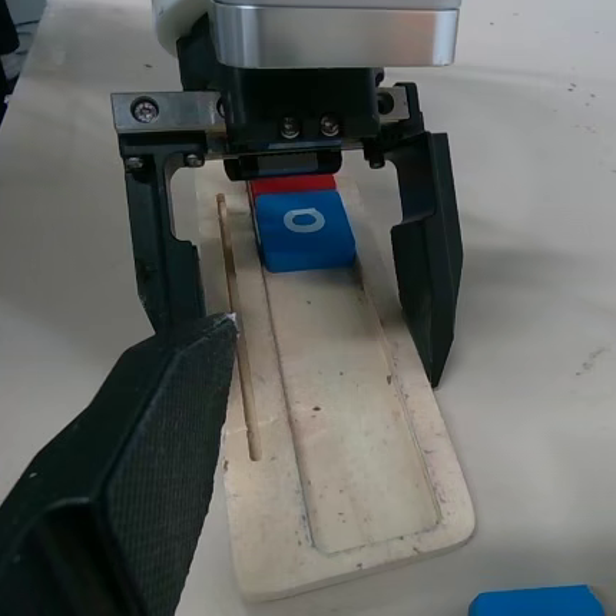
Q1. Can you tell how far the pale wooden tray is from the camera?
A1. 0.143 m.

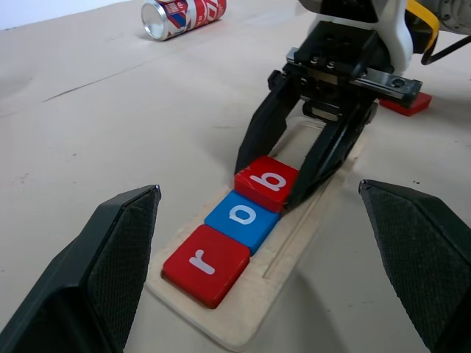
Q2. Can you tell how far the pale wooden tray is from the camera?
A2. 0.119 m.

